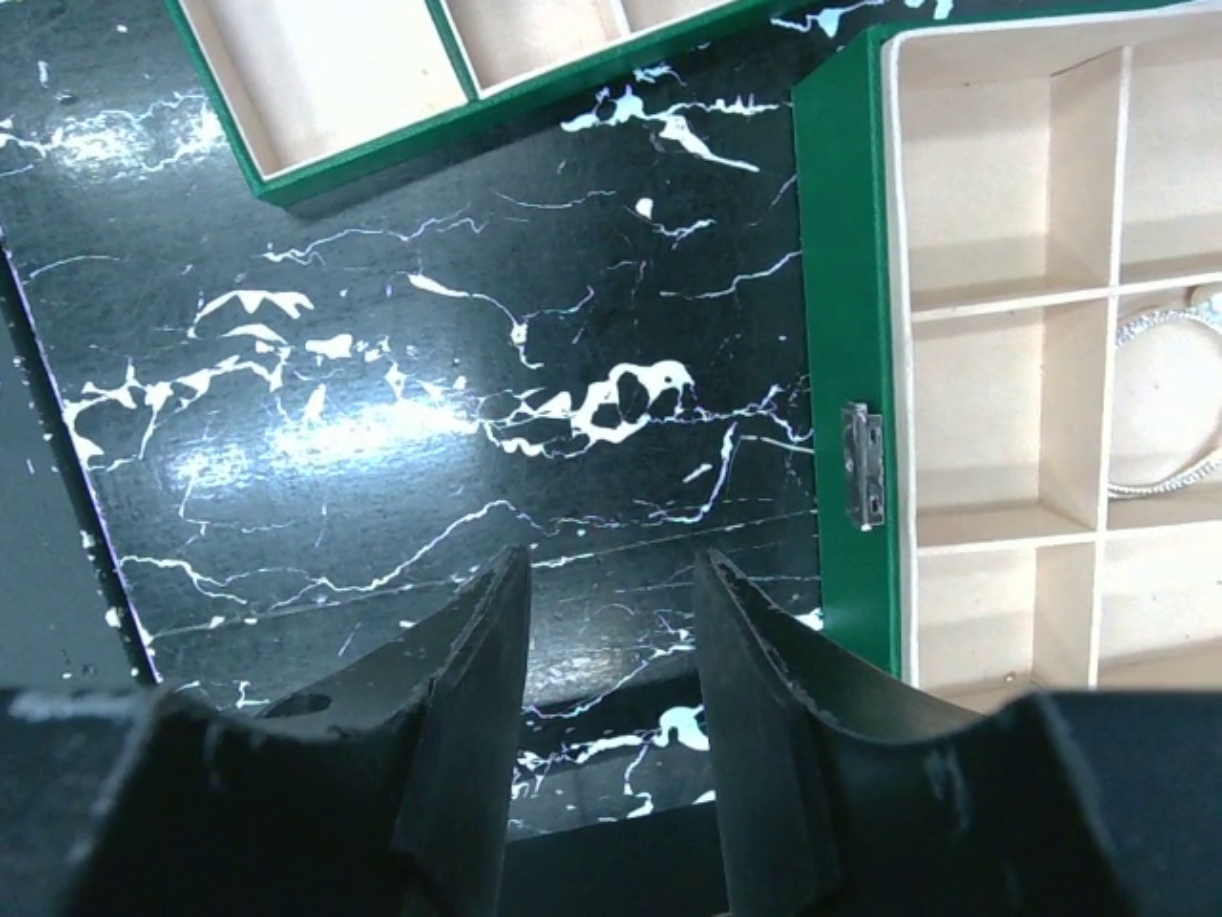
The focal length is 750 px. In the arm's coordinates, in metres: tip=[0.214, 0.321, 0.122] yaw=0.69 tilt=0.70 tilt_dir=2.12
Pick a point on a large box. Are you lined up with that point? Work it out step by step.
Large box: pixel (841, 287)
Spot straight below the gripper: (575, 466)
Error right in the image ≈ 0.079 m
Error up in the image ≈ 0.058 m
Image right, in the arm's axes = (cos(yaw), sin(yaw)) = (cos(0.69), sin(0.69)) = (0.771, 0.637)
Image up, in the arm's axes = (-sin(yaw), cos(yaw)) = (-0.637, 0.771)
Move = error right · image right + error up · image up = 0.079 · (0.771, 0.637) + 0.058 · (-0.637, 0.771) = (0.024, 0.095) m
New position = tip + move = (0.214, 0.321) + (0.024, 0.095) = (0.238, 0.416) m
Distance to move = √(0.024² + 0.095²) = 0.098 m
Lined up (within 0.02 m)? 0.098 ≥ 0.02, so no
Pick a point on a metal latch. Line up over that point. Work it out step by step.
Metal latch: pixel (863, 465)
Spot straight below the gripper: (575, 466)
Error right in the image ≈ 0.077 m
Error up in the image ≈ 0.007 m
Image right, in the arm's axes = (cos(yaw), sin(yaw)) = (cos(0.69), sin(0.69)) = (0.771, 0.637)
Image up, in the arm's axes = (-sin(yaw), cos(yaw)) = (-0.637, 0.771)
Move = error right · image right + error up · image up = 0.077 · (0.771, 0.637) + 0.007 · (-0.637, 0.771) = (0.055, 0.054) m
New position = tip + move = (0.214, 0.321) + (0.055, 0.054) = (0.269, 0.375) m
Distance to move = √(0.055² + 0.054²) = 0.077 m
Lined up before moving (within 0.02 m)? 0.077 ≥ 0.02, so no
